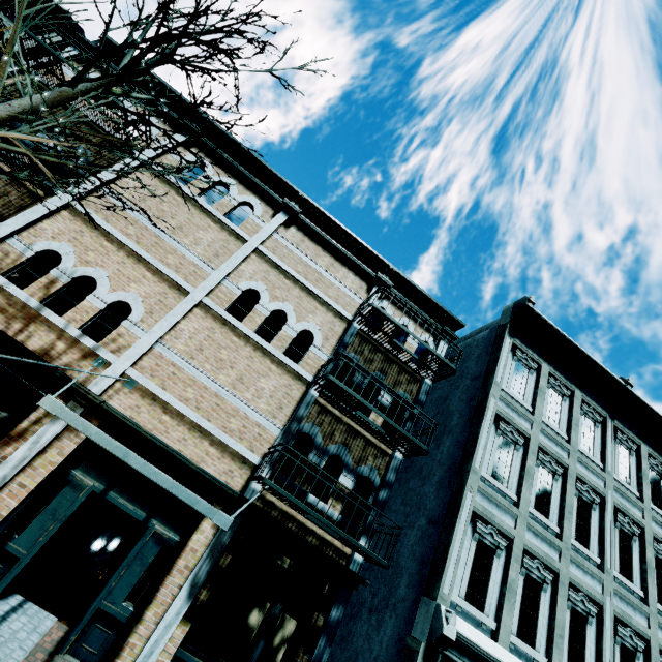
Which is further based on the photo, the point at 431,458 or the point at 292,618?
the point at 431,458

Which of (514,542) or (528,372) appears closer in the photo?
(514,542)

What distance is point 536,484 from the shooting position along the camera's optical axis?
973 centimetres

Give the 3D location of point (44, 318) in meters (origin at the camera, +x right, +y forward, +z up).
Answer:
(-6.27, 7.26, 0.28)

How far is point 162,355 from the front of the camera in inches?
312

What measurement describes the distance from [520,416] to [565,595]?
14.8ft

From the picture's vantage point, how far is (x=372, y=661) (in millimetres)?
7625

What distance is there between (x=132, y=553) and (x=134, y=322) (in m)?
4.85

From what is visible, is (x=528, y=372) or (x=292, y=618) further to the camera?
(x=528, y=372)

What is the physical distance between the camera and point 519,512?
8.91m

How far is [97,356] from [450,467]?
9.64 metres

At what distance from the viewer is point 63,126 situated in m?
4.93

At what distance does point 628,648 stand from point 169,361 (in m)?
14.2

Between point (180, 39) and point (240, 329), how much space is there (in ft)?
19.2

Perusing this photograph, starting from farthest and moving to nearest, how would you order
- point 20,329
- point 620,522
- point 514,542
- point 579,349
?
point 579,349 → point 620,522 → point 514,542 → point 20,329

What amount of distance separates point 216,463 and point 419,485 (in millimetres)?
6354

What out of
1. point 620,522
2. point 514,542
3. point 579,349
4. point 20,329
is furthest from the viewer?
point 579,349

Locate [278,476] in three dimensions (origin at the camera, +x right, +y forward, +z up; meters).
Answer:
(-1.23, 7.82, -3.44)

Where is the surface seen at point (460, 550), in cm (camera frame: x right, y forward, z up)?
(307, 782, -519)

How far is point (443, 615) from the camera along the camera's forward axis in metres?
6.83

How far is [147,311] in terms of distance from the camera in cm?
817

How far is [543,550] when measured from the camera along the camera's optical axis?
344 inches

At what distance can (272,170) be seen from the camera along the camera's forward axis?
1121 centimetres
